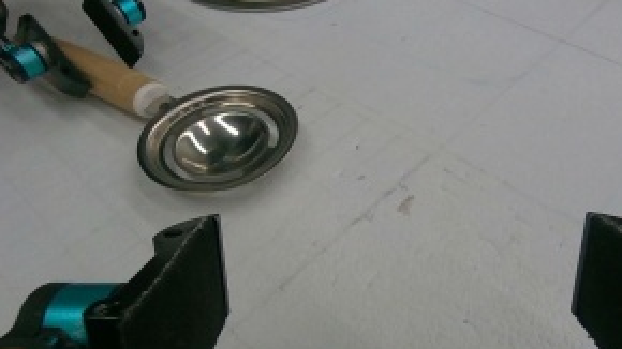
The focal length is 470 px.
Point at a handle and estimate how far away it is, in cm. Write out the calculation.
Position in the image: (125, 88)
Opposite edges: (97, 97), (115, 60)
Size in the image = √((115 − 97)² + (97 − 60)²) = 41 px
True size ≈ 2.1 cm
Distance from the camera = focal length × true size / size in the image = 470 × 2.1 / 41 = 24.1 cm
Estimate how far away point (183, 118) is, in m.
0.23
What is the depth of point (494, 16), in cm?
29.9
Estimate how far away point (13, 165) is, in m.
0.22
